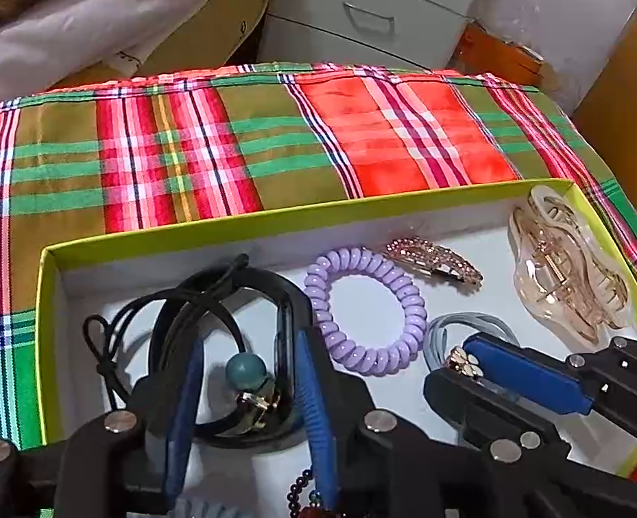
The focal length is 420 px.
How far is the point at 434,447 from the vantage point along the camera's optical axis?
80 mm

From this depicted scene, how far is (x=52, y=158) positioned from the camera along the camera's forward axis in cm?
15.7

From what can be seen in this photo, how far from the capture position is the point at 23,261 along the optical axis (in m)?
0.133

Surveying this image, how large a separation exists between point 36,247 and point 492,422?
0.178 meters

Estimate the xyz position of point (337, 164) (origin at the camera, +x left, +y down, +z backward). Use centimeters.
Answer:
(-1.0, -4.6, -20.3)

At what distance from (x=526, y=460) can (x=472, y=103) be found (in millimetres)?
279

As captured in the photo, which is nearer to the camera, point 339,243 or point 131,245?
point 131,245

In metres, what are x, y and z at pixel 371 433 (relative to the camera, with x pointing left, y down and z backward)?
(-0.012, 0.035, -0.080)

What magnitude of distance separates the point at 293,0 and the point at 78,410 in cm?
81.0

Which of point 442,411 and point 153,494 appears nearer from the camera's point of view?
point 153,494

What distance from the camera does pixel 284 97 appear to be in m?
0.225

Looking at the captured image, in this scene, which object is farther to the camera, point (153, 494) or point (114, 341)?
point (114, 341)

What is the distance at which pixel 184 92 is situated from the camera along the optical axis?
207 millimetres

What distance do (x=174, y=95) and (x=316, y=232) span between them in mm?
117

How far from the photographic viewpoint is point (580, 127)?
116.6cm

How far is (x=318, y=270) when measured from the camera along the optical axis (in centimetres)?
16.4

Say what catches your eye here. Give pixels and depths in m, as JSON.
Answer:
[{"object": "teal bead", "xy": [245, 371], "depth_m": 0.127}, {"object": "plaid cloth", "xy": [172, 151], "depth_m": 0.182}]

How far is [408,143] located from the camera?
231 millimetres
